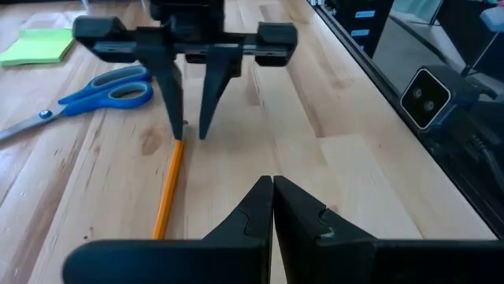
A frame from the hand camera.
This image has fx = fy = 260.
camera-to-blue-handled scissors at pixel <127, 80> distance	29.0 cm
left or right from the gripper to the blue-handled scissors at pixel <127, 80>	left
